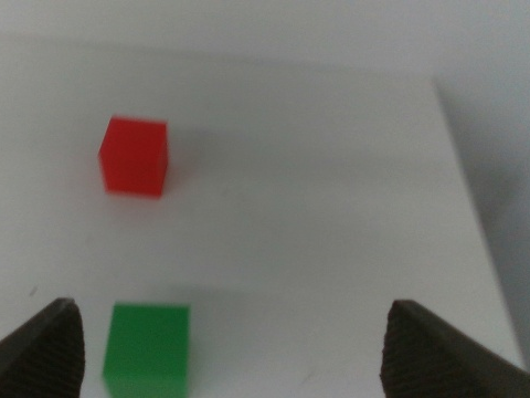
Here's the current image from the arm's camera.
[request] In this image, is the green cube at (147, 348) less than 10 cm from the tips of the fingers?
[reply] No.
